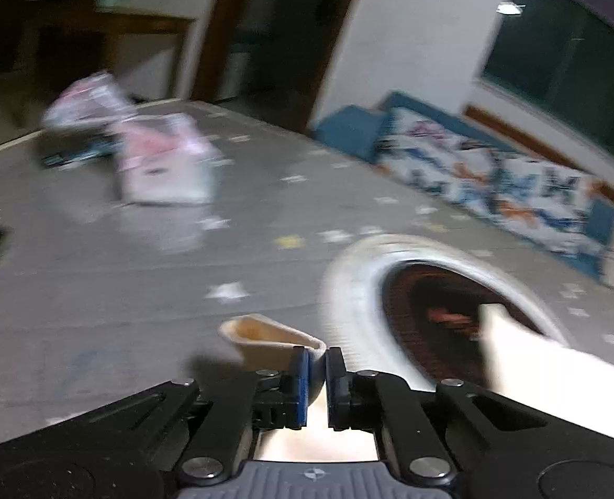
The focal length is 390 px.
**Question:** checking depth order, the spot at pixel (277, 37) or the spot at pixel (592, 20) nearer the camera?
**Answer:** spot at pixel (592, 20)

**Question:** How far off is the spot at pixel (592, 20) from the spot at pixel (278, 110)? Use feet. Number only.
**Answer:** 9.3

**Question:** Depth estimate for the spot at pixel (200, 15), please. Use feet. Number only.
**Answer:** 6.9

**Question:** Please determine how far apart the spot at pixel (134, 112) and the spot at pixel (200, 15) are. Use feet. Number only.
**Answer:** 7.2

**Question:** Is it the spot at pixel (124, 11) or the spot at pixel (134, 112) that's farther from the camera?
**Answer:** spot at pixel (124, 11)

**Question:** Depth to the spot at pixel (366, 291), please. Use feet. Number only.
**Answer:** 1.2

